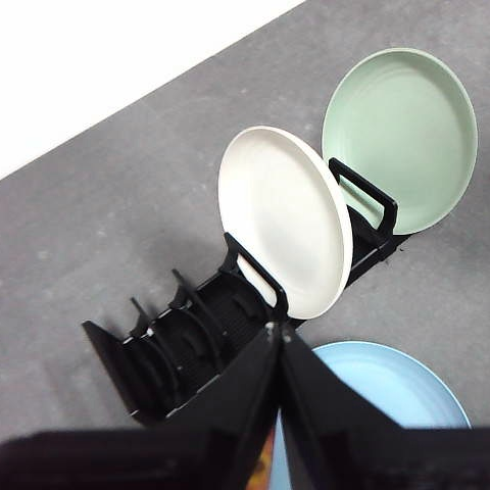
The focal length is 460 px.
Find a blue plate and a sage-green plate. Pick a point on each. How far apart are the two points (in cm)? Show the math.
Blue plate: pixel (387, 377), depth ≈ 46.5 cm
Sage-green plate: pixel (400, 125), depth ≈ 52.8 cm
Offset in the image plane ≈ 27.1 cm
Depth offset = 52.8 − 46.5 = 6.3 cm
Total distance = √(offset in the image plane² + depth offset²) = √(27.1² + 6.3²) = 27.8 cm
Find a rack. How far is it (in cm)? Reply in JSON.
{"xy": [176, 349], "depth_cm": 50.8}
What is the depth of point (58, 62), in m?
0.697
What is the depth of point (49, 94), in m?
0.717
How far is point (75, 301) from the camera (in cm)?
58.5
